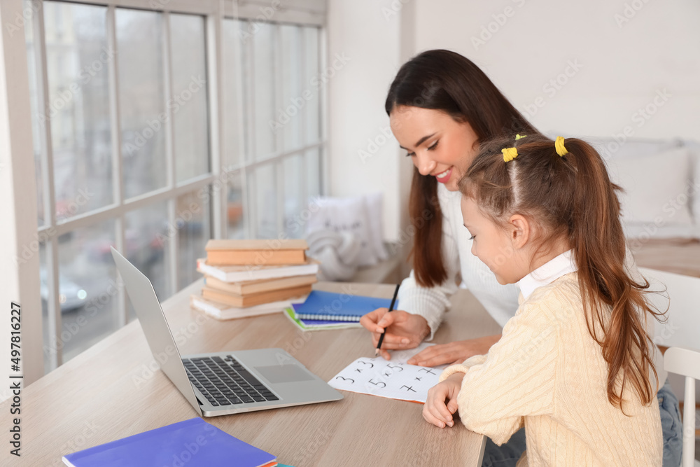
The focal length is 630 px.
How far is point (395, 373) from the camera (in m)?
1.16
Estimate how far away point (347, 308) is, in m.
1.54
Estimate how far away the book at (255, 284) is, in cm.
153.3
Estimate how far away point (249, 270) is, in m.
1.53
